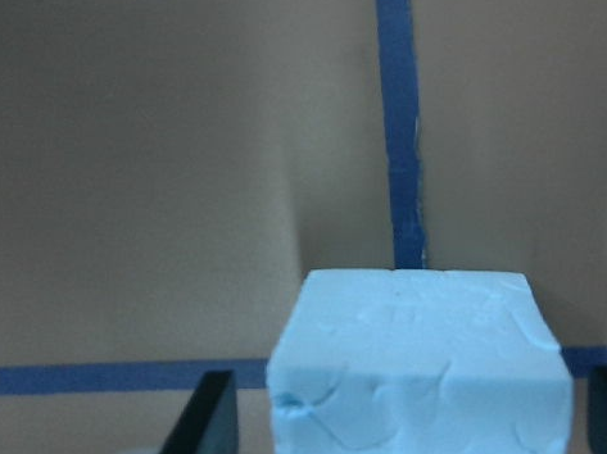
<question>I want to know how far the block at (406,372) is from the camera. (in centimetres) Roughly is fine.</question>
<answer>About 11 cm</answer>
